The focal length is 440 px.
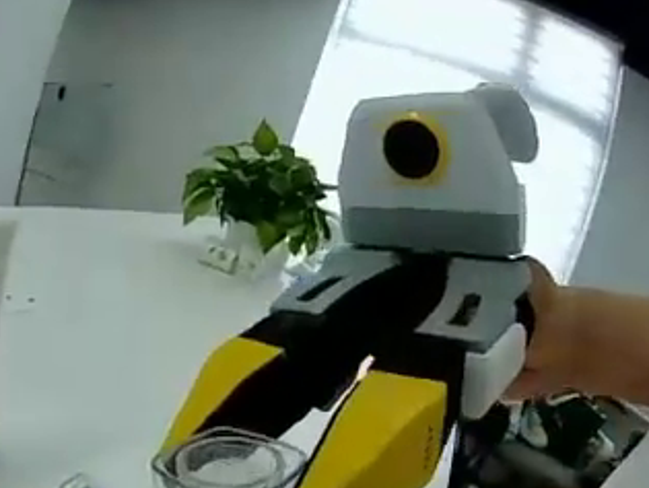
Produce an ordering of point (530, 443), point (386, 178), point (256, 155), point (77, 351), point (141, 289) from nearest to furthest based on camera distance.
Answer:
1. point (386, 178)
2. point (77, 351)
3. point (141, 289)
4. point (256, 155)
5. point (530, 443)

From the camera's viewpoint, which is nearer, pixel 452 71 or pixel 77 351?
pixel 77 351

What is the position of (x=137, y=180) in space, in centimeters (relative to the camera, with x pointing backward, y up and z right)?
(-275.9, 47.4, -123.8)

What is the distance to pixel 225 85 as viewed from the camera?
261.5 centimetres

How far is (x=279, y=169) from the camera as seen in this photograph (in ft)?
3.412

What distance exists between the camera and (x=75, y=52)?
286.9 centimetres

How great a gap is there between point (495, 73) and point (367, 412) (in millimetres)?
2601

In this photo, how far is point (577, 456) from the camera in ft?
4.208

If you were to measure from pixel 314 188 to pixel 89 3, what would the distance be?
3.198 metres

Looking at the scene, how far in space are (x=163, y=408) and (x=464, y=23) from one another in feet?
8.623

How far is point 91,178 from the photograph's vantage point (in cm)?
283.3

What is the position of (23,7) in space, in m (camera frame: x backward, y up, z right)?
(-1.881, 1.565, -1.610)

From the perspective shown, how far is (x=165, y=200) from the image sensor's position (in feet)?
8.909

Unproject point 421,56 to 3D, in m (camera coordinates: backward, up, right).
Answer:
(-2.356, 1.105, 0.608)

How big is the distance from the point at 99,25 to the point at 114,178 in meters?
1.345

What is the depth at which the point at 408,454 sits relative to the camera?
86mm

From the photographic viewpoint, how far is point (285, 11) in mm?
2525

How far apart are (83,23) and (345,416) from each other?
151.87 inches

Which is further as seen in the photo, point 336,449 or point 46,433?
point 46,433

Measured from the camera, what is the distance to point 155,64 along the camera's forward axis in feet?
8.925

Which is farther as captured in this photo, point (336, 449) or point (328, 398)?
point (328, 398)

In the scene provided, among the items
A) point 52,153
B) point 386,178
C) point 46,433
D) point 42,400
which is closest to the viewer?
point 386,178

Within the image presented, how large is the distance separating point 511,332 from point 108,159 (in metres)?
3.169
